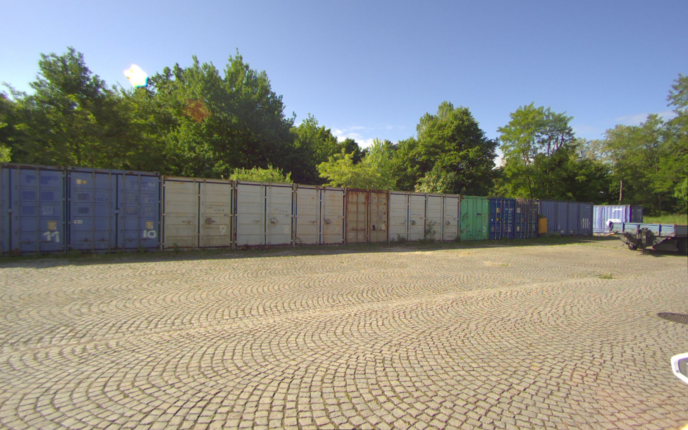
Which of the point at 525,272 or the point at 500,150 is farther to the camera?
the point at 500,150

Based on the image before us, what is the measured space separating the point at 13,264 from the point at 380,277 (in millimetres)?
9279

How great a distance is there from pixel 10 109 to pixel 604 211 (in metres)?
47.4

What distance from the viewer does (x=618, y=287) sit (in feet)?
25.9

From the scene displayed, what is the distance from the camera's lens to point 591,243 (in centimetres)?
2002

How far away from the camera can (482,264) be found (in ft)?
37.2

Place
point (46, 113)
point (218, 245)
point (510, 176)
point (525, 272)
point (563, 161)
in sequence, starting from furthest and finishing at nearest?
point (563, 161) > point (510, 176) > point (46, 113) > point (218, 245) > point (525, 272)

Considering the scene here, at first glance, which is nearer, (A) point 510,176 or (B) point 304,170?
(B) point 304,170

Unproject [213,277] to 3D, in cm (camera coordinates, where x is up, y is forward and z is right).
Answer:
(-130, 800, -302)

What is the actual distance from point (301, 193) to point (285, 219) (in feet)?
4.10

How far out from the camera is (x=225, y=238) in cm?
1329

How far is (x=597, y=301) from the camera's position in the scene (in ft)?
21.4

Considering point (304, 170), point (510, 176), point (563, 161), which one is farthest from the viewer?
point (563, 161)

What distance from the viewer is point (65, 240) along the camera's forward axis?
10.8 metres

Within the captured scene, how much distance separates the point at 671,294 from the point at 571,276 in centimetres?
256

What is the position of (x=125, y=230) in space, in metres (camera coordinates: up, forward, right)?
(-0.41, 11.66, -7.32)

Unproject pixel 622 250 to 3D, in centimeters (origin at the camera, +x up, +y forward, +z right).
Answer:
(-148, 1654, 1293)

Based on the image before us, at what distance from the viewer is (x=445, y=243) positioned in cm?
1768

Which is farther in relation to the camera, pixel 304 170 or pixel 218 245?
pixel 304 170

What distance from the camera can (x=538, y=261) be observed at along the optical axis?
12406mm

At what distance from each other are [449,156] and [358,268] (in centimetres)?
3335

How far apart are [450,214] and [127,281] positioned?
15922mm

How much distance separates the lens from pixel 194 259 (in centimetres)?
1040
